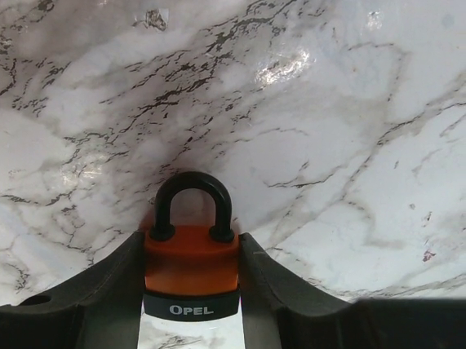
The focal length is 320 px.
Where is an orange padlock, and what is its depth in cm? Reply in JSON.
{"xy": [191, 273], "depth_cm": 13.0}
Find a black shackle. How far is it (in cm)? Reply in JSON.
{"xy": [191, 179], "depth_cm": 12.9}
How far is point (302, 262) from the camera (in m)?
0.171
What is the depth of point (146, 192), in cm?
13.8
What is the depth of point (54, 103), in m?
0.113
